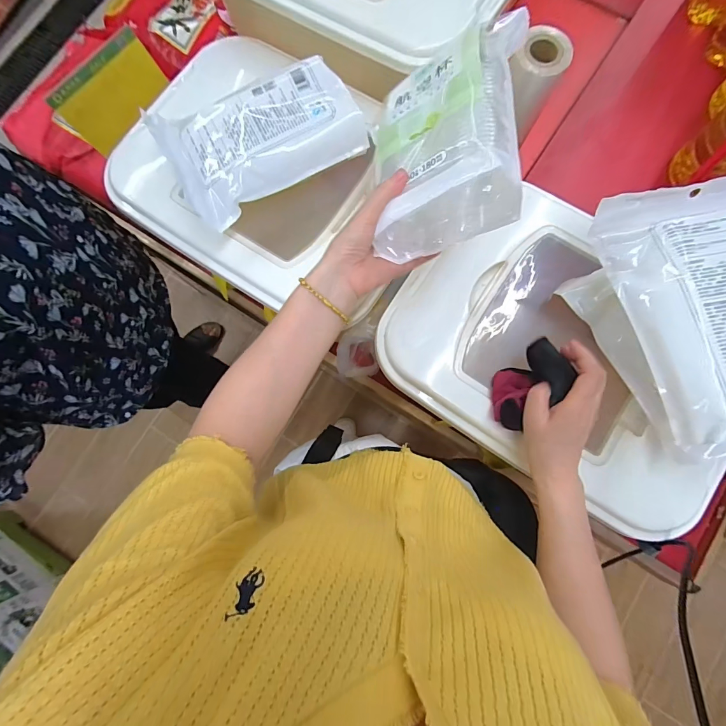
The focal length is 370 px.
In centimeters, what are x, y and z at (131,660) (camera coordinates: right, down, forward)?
(-10.7, 13.7, 17.2)

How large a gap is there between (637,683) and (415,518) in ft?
5.252

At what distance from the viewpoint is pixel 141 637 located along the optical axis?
0.181 metres

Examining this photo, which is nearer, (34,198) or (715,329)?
(715,329)

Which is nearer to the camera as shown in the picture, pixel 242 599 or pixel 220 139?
pixel 242 599

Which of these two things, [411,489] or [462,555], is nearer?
[462,555]

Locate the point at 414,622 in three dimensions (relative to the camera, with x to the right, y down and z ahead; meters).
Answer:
(0.032, 0.159, 0.229)

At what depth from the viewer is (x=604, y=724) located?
0.210 meters

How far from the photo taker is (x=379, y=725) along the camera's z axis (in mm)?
177

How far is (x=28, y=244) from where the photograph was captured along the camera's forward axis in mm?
411

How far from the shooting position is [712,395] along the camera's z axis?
33.4cm

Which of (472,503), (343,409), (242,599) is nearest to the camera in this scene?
(242,599)

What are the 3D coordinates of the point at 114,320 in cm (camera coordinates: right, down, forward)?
(-36.7, -6.3, 55.3)

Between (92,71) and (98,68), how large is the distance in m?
0.012

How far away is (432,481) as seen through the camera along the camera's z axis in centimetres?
40.3

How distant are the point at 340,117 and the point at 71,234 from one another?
378 millimetres

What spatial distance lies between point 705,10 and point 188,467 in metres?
1.013

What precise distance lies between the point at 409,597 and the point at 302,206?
0.521m

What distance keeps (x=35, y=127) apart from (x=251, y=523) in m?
0.937

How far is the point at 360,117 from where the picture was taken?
0.458 metres

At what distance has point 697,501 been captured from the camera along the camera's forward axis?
436 millimetres

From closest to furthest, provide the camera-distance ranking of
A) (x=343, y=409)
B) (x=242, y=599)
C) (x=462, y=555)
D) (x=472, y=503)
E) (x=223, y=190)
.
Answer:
(x=242, y=599) < (x=462, y=555) < (x=472, y=503) < (x=223, y=190) < (x=343, y=409)

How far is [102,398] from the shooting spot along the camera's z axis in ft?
1.963
